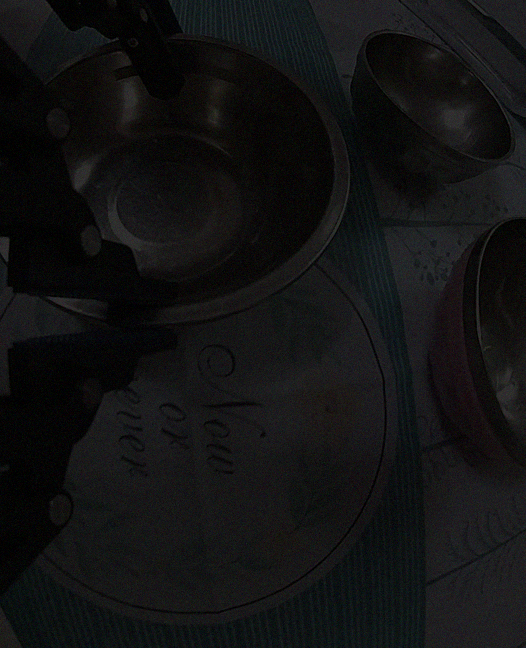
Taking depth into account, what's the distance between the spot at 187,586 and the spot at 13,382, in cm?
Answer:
12.7
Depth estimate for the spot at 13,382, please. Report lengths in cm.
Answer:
6.5
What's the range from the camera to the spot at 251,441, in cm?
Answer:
15.9
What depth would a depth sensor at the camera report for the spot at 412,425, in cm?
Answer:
17.7
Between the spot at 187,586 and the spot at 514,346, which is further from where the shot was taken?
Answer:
spot at 514,346
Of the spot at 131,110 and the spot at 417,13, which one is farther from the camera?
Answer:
spot at 417,13
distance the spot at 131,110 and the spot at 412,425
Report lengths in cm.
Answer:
21.1
